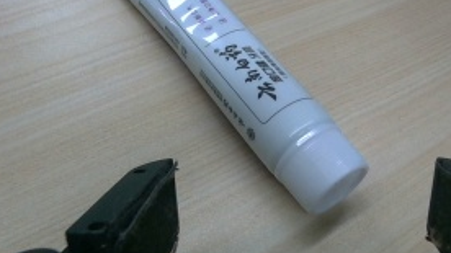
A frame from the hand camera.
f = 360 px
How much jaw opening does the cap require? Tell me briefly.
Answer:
I'd say 2.6cm.
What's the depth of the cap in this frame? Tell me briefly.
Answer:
Its depth is about 11.5cm.
